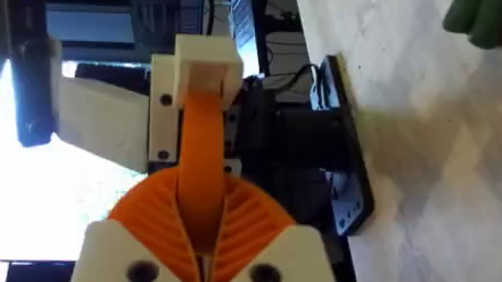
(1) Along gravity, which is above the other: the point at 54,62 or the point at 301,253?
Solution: the point at 54,62
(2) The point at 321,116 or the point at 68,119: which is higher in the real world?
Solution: the point at 68,119
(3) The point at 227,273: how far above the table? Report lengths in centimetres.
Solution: 16.0 cm
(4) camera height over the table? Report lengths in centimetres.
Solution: 17.3 cm
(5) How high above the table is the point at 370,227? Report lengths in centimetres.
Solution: 0.0 cm
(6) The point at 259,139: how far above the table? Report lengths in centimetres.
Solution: 9.9 cm
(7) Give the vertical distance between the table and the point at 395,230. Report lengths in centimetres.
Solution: 0.0 cm
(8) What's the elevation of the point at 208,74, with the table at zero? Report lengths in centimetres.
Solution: 15.8 cm
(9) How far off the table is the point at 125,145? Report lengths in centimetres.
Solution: 21.2 cm
